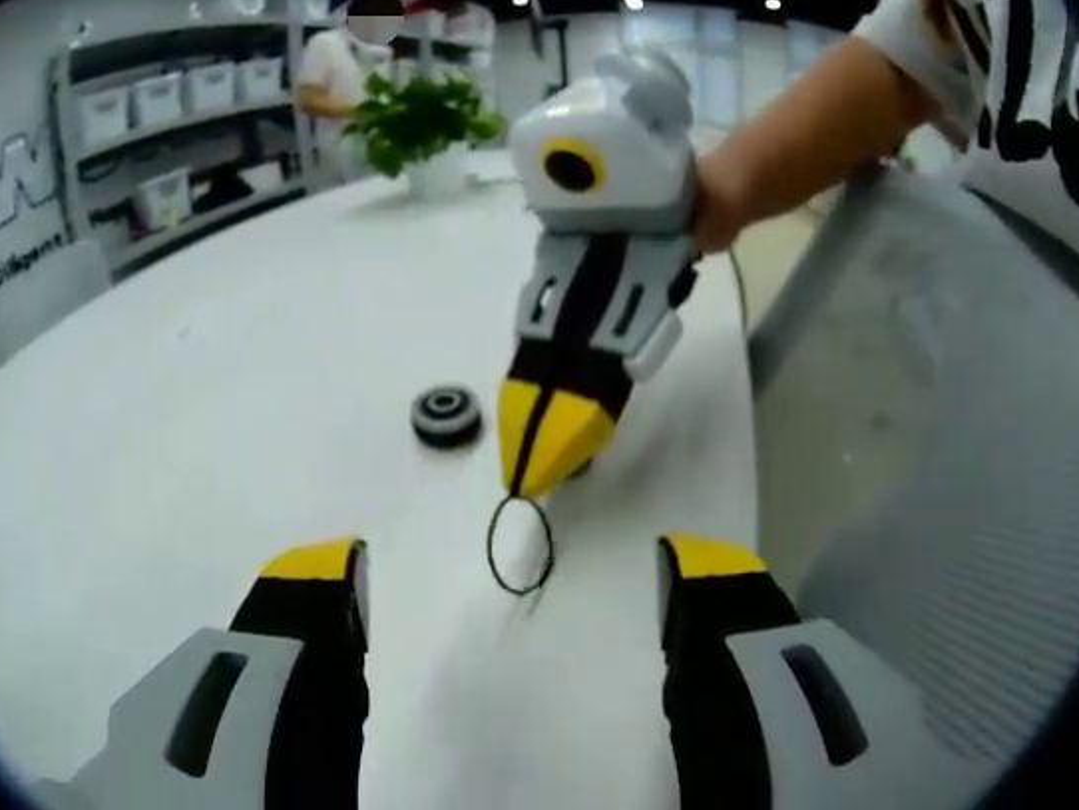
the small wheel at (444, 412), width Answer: Just about 41 millimetres.
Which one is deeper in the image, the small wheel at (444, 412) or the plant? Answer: The plant sits farther back.
